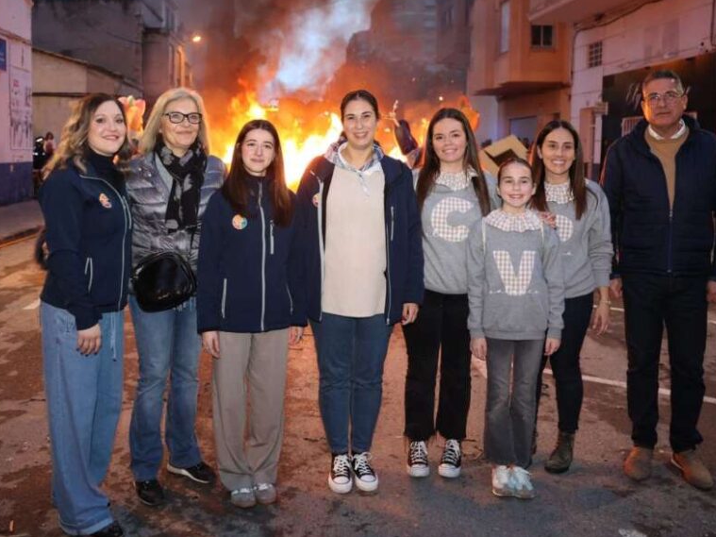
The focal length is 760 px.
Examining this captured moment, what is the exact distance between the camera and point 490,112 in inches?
1618

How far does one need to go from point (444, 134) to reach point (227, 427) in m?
1.99

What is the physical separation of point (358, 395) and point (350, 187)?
1170 mm

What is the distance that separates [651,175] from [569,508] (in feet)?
6.35

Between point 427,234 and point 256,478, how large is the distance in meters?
1.63

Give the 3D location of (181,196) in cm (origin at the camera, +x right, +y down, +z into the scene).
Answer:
(-91, -37, 396)

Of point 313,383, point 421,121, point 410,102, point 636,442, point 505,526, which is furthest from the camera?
point 410,102

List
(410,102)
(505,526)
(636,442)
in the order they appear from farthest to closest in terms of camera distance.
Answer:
1. (410,102)
2. (636,442)
3. (505,526)

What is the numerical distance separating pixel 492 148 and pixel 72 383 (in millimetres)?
3060

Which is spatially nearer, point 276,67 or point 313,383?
point 313,383

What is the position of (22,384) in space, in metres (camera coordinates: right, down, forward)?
(-2.62, 0.90, 6.08)

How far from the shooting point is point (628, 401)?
15.0 feet

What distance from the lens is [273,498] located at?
13.2 feet

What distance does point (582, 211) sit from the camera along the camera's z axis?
4333mm

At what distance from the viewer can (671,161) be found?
441cm

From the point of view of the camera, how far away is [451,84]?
73431 millimetres

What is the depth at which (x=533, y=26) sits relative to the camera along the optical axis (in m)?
26.1

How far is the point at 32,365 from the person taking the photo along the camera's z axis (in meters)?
6.62

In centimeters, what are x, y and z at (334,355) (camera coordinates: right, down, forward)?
(-13, 48, 422)

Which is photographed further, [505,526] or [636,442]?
[636,442]

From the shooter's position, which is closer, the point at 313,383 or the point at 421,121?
the point at 313,383

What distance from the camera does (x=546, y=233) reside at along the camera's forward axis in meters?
4.19

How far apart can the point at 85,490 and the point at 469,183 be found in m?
2.56
